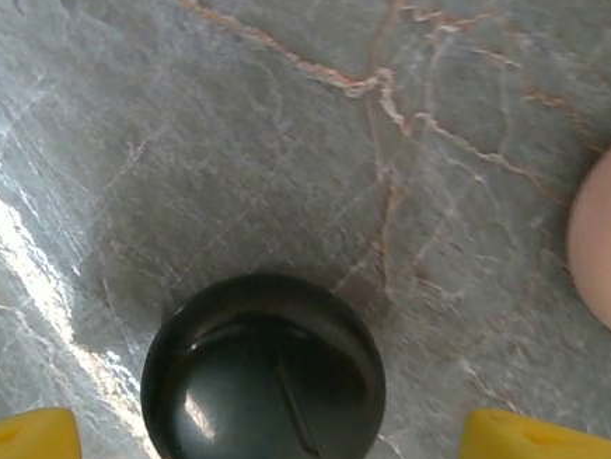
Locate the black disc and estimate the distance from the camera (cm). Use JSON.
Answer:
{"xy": [262, 389], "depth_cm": 10.5}

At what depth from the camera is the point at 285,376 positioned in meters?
0.105

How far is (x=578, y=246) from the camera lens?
0.365 feet

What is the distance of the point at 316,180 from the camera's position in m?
0.114

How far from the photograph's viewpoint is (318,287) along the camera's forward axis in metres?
0.111

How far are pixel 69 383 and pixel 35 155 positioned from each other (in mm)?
52

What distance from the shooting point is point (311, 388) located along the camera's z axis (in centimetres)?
10.6

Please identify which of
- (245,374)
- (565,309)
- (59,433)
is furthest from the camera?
(565,309)

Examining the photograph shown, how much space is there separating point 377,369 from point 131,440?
0.061m

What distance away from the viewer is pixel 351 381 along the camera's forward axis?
0.107 meters

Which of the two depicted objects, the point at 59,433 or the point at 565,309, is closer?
the point at 59,433

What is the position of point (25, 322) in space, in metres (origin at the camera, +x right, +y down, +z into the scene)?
(-0.061, 0.020, 0.115)

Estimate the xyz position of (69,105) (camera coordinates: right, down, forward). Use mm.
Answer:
(-47, -24, 105)

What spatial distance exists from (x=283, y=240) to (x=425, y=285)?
0.033m

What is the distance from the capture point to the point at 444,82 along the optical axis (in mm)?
111

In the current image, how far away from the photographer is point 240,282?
0.351 feet

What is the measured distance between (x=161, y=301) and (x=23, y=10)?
0.064 metres

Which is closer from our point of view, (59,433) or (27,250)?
(59,433)
